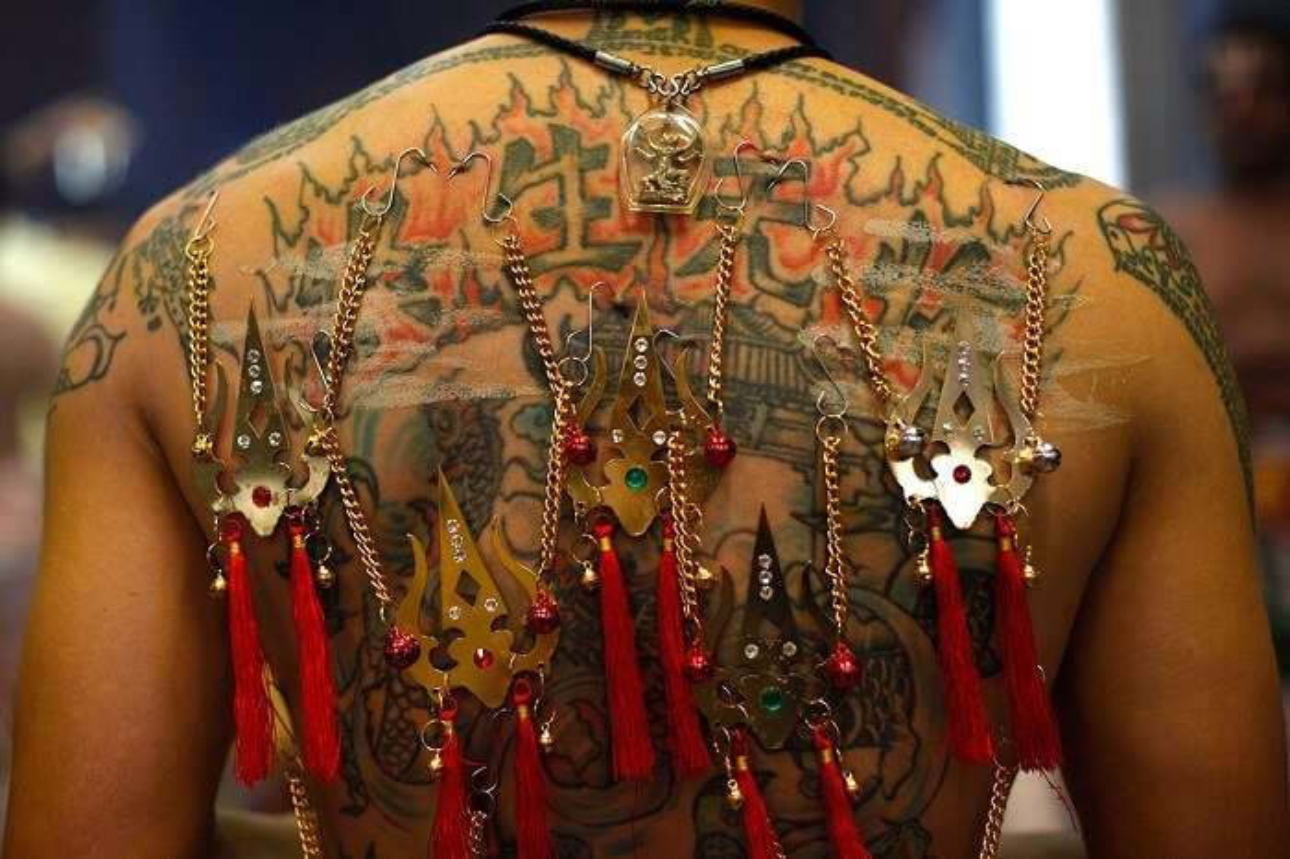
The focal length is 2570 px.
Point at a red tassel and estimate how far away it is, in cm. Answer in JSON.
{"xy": [246, 664], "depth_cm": 99.9}
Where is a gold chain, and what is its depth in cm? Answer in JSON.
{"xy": [330, 402], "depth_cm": 99.0}
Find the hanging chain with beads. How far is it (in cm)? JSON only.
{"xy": [557, 404], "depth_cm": 98.1}
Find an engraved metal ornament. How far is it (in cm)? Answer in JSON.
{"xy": [756, 653], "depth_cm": 98.9}
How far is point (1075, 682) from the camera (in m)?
1.043
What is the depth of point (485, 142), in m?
1.000
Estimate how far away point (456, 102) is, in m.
1.013
